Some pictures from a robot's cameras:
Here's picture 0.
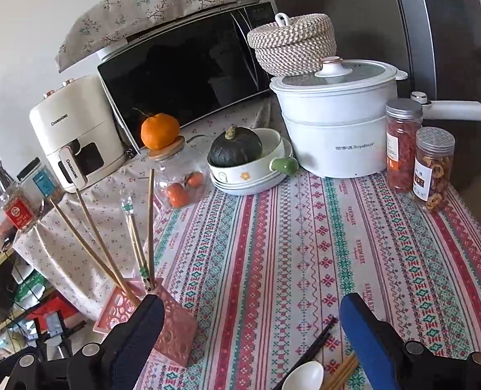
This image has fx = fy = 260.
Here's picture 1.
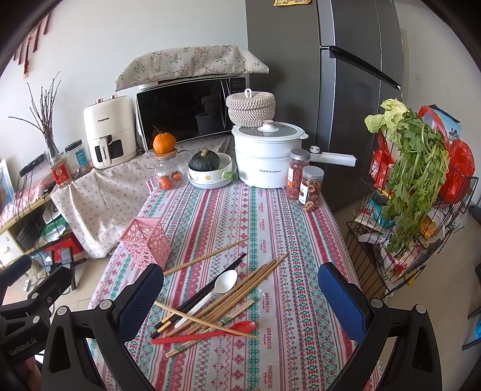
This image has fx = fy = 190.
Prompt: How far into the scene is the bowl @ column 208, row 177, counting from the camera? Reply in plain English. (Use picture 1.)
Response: The depth of the bowl @ column 208, row 177 is 56.5 centimeters.

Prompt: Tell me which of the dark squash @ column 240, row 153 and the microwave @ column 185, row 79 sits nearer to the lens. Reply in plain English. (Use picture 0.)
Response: Of the dark squash @ column 240, row 153 and the microwave @ column 185, row 79, the shallower in depth is the dark squash.

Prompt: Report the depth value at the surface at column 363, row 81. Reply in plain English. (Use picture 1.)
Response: The z-distance from the camera to the surface at column 363, row 81 is 50.8 centimeters.

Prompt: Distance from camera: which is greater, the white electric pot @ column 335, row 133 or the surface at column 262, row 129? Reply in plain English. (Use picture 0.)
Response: From the camera's viewpoint, the farther of the white electric pot @ column 335, row 133 and the surface at column 262, row 129 is the surface at column 262, row 129.

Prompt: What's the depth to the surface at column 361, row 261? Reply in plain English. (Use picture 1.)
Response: From the lens, the surface at column 361, row 261 is about 51.8 centimeters away.

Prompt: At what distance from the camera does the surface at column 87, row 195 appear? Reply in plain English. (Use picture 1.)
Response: The surface at column 87, row 195 has a depth from the camera of 60.7 centimeters.

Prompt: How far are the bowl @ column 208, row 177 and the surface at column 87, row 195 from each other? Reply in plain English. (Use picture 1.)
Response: From the bowl @ column 208, row 177 to the surface at column 87, row 195 it is 58.4 centimeters.

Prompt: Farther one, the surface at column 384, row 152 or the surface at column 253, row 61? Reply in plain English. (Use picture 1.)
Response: Comparing the surface at column 253, row 61 and the surface at column 384, row 152, the more distant object is the surface at column 253, row 61.

